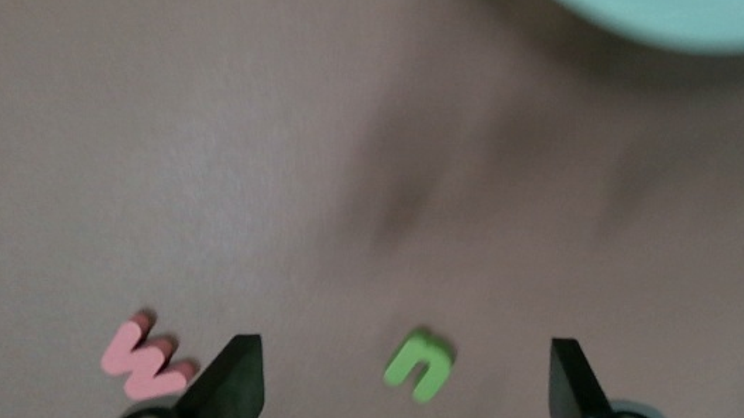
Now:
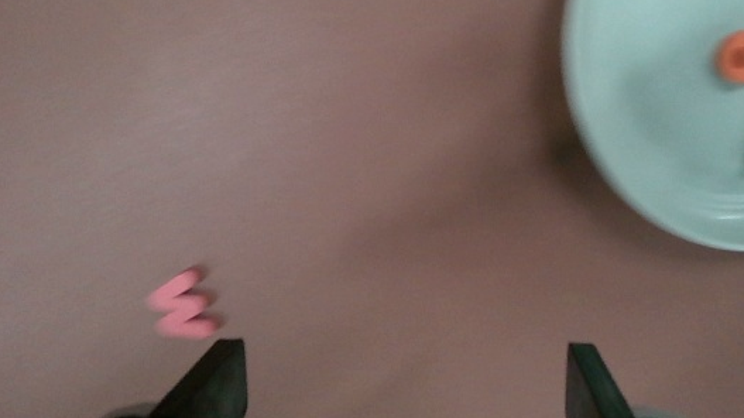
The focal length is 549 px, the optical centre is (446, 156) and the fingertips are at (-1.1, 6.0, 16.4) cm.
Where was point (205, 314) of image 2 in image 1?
[172, 363]
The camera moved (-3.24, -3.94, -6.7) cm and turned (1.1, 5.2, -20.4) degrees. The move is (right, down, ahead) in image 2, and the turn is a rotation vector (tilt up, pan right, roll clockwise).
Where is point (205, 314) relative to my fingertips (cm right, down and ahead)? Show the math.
Match in image 1: (172, 363)
Lens distortion: small
With the camera's turn undone = (172, 363) rotated by (-1.1, -5.2, 20.4) degrees = (44, 262)
Parallax in x = 44 − 205 = -161 px
Pixels from centre = 44 − 446 = -402 px
Depth = (focal length × move right − pixels from centre × move ahead) / parallax = (549 × (-3.24) − (-402) × (-6.7)) / (-161) = (-1778.76 − 2693.4) / (-161) = -4472.16 / (-161) = 27.8 cm
Right of the camera ≈ -12.4 cm
Down from the camera ≈ 8.1 cm
From the fingertips = (right, down, depth) − fingertips = (-12.4, 8.1, 27.8) − (-1.1, 6.0, 16.4) = (-11.3, 2.1, 11.4) cm
Between the fingers? no
